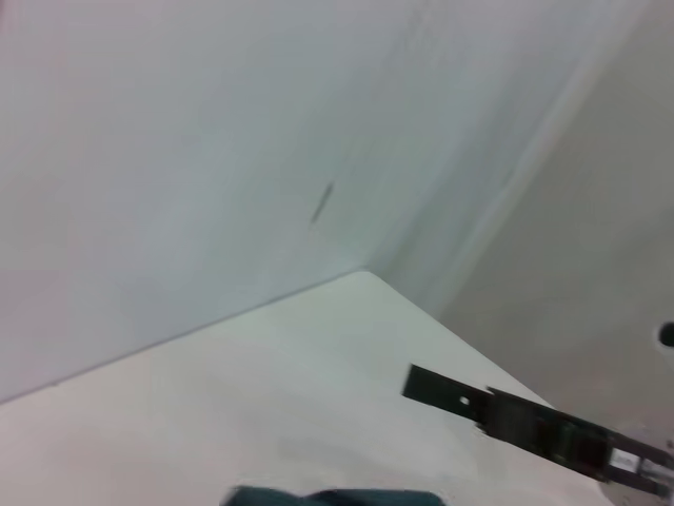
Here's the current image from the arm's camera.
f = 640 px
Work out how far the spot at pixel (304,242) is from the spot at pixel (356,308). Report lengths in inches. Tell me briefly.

Straight line: 6.3in.

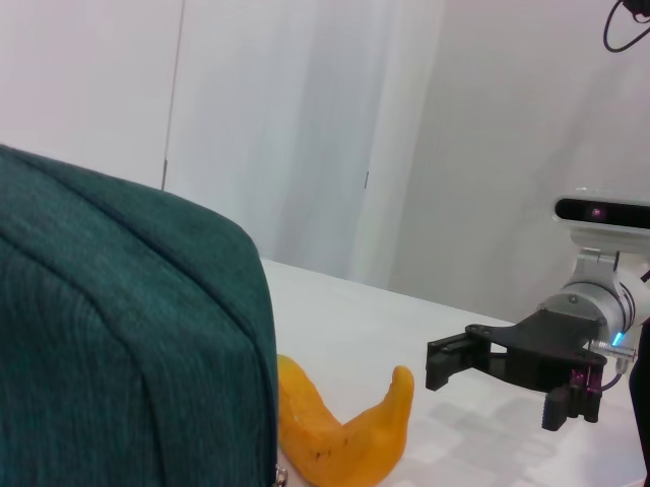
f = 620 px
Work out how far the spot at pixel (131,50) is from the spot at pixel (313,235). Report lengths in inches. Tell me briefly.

Straight line: 23.0in.

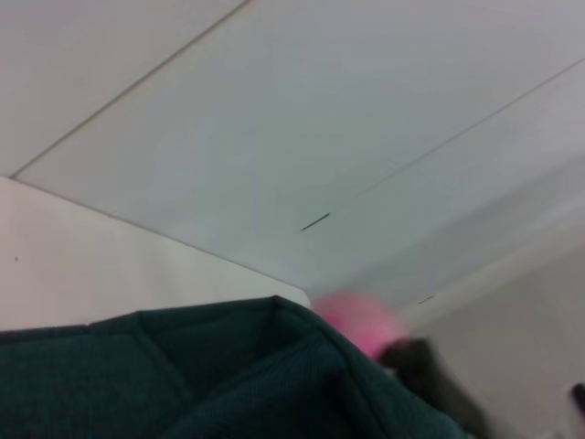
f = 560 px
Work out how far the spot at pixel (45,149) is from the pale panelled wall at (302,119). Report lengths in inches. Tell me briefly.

Straight line: 8.9in.

